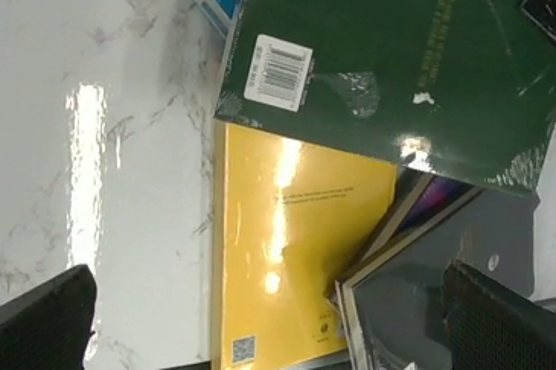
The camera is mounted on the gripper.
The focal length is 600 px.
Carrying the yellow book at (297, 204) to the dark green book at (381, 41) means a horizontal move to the right in the frame.
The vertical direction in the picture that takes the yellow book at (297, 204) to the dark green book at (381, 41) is up.
